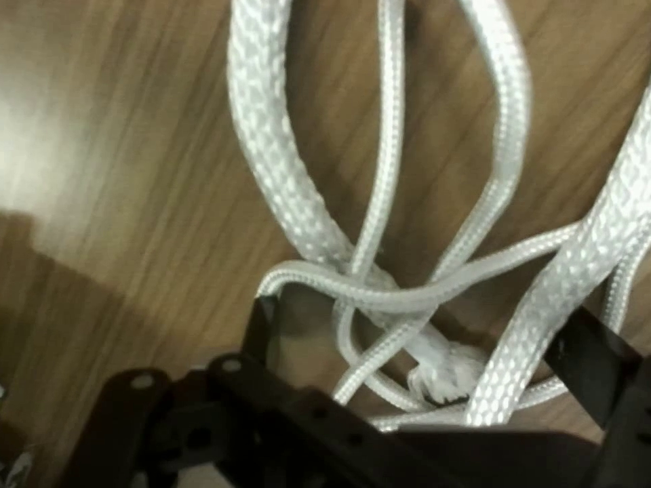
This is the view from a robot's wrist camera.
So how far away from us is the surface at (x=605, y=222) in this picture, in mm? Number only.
138

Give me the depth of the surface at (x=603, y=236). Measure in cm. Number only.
14

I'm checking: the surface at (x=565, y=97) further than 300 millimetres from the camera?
No

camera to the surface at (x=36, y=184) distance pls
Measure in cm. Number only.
14

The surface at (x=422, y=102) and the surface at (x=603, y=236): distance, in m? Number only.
0.06

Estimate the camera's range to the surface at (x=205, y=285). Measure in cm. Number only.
16

